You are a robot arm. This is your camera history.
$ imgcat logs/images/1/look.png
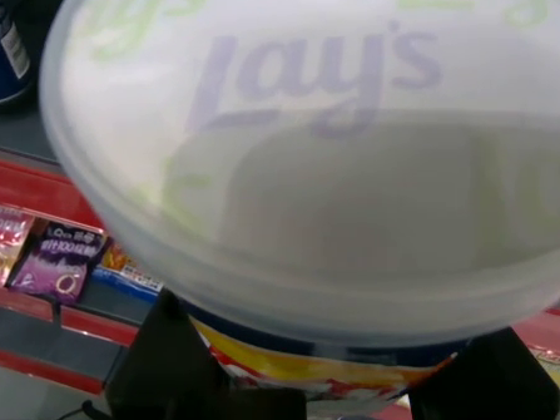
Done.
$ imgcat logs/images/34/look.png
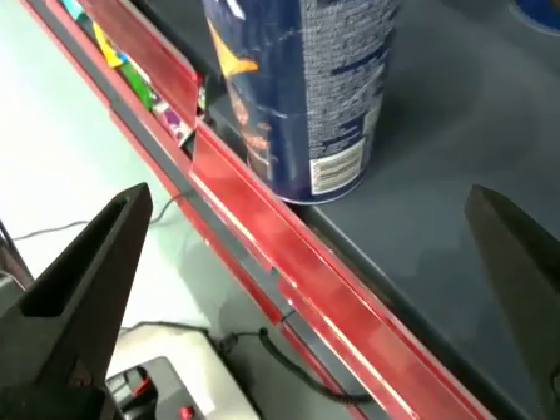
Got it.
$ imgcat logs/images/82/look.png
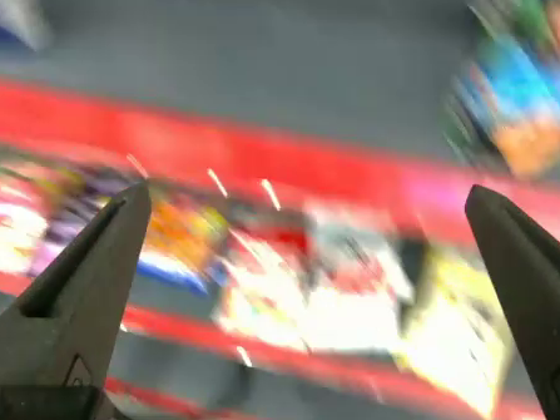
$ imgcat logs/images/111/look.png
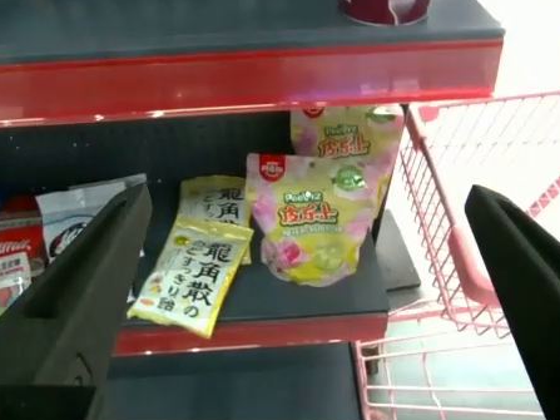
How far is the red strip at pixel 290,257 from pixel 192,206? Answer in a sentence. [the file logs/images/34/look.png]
The Euclidean distance from the red strip at pixel 290,257 to pixel 192,206 measures 95 cm.
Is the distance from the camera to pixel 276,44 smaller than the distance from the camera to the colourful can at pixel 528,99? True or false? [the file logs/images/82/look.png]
false
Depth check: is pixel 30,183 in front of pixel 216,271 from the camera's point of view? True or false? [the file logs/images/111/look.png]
false
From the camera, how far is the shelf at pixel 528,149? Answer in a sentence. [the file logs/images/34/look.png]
From the lens, the shelf at pixel 528,149 is about 21 cm away.
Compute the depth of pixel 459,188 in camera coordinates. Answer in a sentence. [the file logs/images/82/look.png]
The depth at pixel 459,188 is 26 cm.
